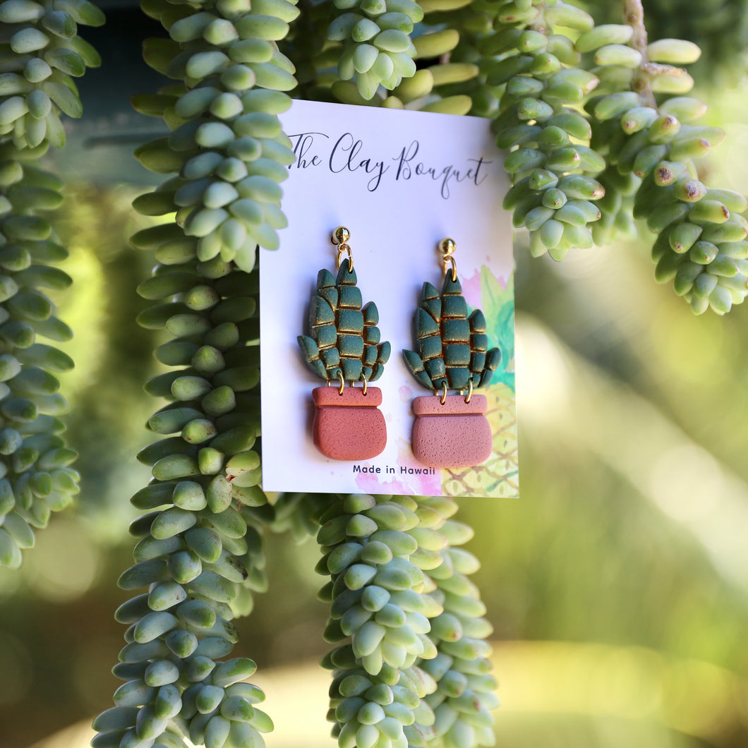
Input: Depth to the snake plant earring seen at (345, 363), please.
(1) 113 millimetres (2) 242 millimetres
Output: 2
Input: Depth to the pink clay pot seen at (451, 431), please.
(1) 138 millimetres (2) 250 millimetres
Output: 2
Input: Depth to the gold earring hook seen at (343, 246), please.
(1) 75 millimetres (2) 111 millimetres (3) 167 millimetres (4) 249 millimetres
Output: 4
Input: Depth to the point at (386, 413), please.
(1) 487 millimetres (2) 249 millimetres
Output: 2
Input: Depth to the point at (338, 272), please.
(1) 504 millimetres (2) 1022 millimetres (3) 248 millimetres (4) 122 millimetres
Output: 3
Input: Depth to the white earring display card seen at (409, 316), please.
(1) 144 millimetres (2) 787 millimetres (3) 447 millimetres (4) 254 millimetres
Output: 4
